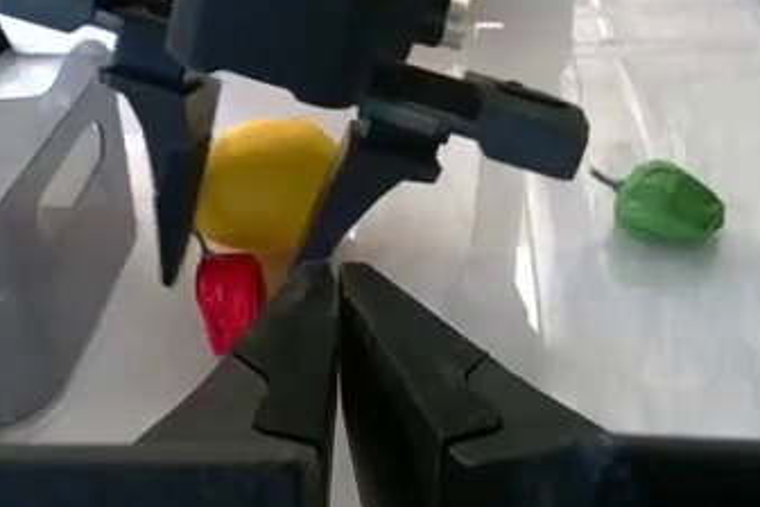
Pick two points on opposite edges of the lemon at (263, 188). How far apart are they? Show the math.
True span ≈ 5.0 cm
Endpoints: (249, 249), (281, 120)
Apparent span = √((281 - 249)² + (249 - 120)²) = 133 px
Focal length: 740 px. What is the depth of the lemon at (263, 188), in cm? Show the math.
Depth = focal length · true span / apparent span = 740 · 5.0 / 133 = 27.8 cm
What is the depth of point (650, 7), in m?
0.428
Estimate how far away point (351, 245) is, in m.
0.295
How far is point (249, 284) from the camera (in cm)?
24.9
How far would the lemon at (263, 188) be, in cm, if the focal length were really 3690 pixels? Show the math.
Depth = focal length · true span / apparent span = 3690 · 5.0 / 133 = 138.7 cm
